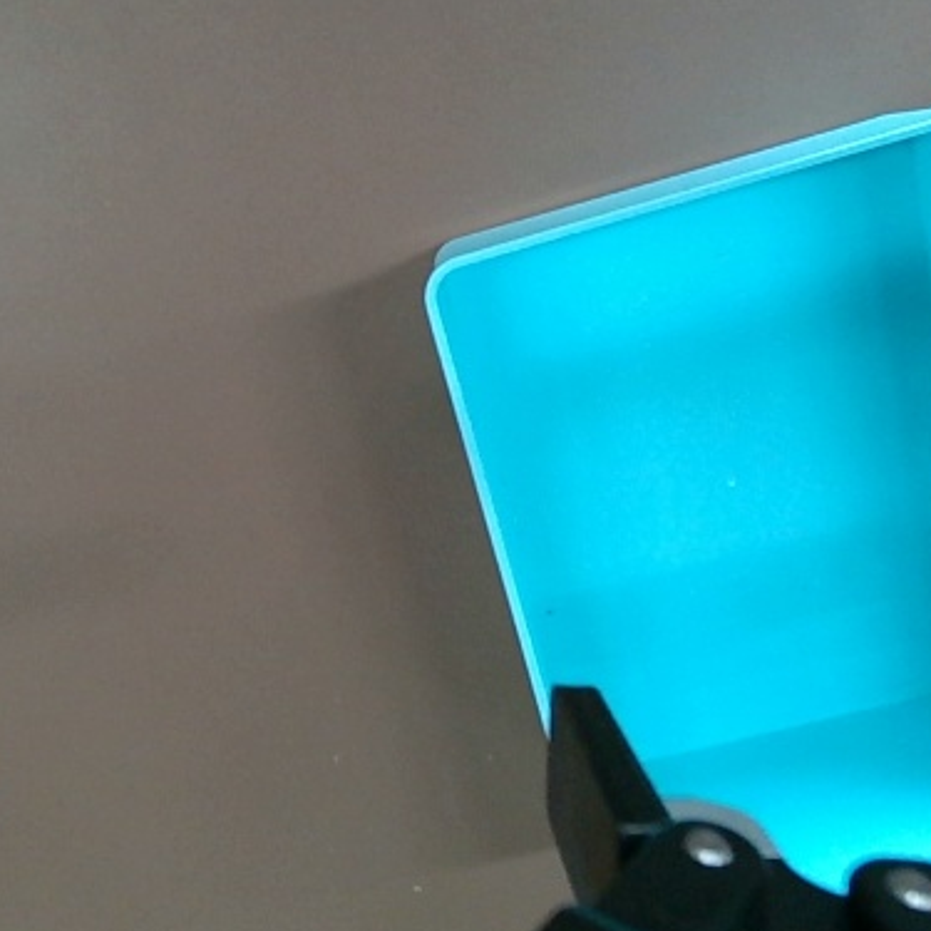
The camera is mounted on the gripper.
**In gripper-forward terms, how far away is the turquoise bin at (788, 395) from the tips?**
~29.5 cm

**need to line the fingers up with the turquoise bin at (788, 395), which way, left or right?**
right

